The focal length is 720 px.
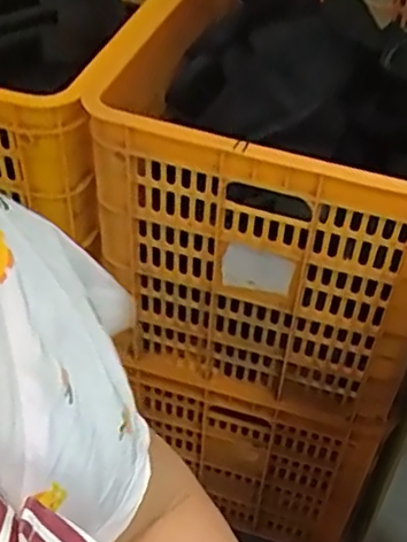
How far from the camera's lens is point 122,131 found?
77.1cm

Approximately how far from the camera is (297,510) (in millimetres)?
1129

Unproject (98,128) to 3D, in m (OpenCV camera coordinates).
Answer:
(-0.109, -0.148, 0.785)

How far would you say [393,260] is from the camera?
780 mm

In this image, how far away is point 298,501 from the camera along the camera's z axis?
1117 millimetres

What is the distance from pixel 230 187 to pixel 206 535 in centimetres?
47.9

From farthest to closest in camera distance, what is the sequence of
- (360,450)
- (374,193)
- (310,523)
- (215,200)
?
(310,523), (360,450), (215,200), (374,193)

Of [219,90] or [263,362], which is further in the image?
[219,90]

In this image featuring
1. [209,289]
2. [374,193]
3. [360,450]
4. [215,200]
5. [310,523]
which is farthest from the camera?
[310,523]

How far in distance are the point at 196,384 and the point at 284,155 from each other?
16.14 inches

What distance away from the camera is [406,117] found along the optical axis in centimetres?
101.9

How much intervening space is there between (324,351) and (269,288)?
0.375 feet

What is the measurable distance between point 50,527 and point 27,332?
0.229ft

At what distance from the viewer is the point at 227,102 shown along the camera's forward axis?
1.032 metres

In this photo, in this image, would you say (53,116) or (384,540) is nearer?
(53,116)

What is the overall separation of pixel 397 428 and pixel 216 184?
442 mm

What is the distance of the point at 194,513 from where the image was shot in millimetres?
370

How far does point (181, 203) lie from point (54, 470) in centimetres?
57.5

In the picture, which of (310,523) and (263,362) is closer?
(263,362)

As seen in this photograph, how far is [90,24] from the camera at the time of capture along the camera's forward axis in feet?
3.525

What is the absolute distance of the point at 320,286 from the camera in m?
0.824

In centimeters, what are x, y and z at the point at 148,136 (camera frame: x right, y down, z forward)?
(-5.5, -13.6, 76.4)

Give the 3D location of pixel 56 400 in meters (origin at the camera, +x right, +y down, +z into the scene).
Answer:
(-0.055, 0.049, 0.270)
